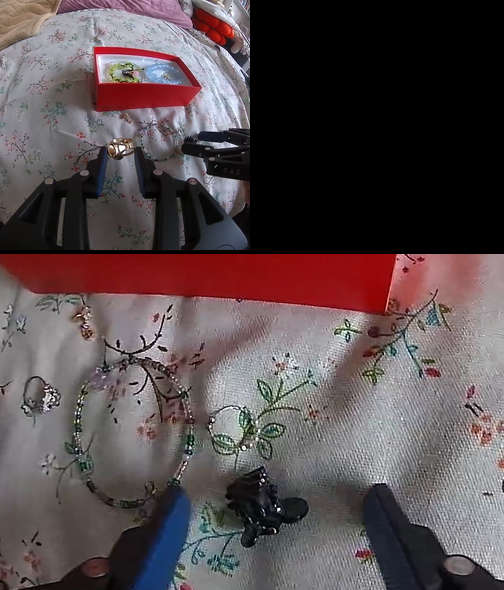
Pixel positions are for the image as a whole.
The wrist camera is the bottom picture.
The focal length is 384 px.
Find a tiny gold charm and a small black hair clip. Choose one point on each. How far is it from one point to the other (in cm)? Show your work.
Tiny gold charm: pixel (84, 321), depth ≈ 16.3 cm
Small black hair clip: pixel (265, 505), depth ≈ 11.9 cm
Difference in the image plane ≈ 11.1 cm
Depth difference = 16.3 − 11.9 = 4.4 cm
Straight-line distance = √(difference in the image plane² + depth difference²) = √(11.1² + 4.4²) = 11.9 cm
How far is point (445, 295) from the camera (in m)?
0.130
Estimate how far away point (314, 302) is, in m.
0.140
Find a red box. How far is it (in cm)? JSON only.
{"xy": [214, 256], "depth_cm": 12.2}
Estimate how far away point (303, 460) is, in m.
0.129
